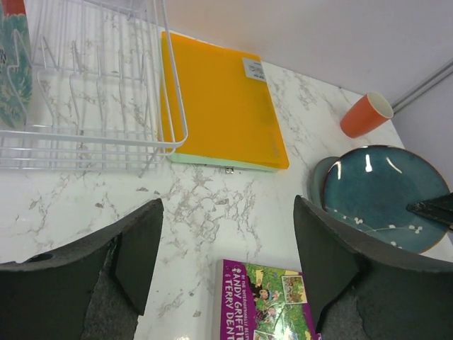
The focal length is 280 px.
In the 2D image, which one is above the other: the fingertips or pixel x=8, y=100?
pixel x=8, y=100
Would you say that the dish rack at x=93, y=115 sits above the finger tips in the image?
yes
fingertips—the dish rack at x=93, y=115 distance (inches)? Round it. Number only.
14
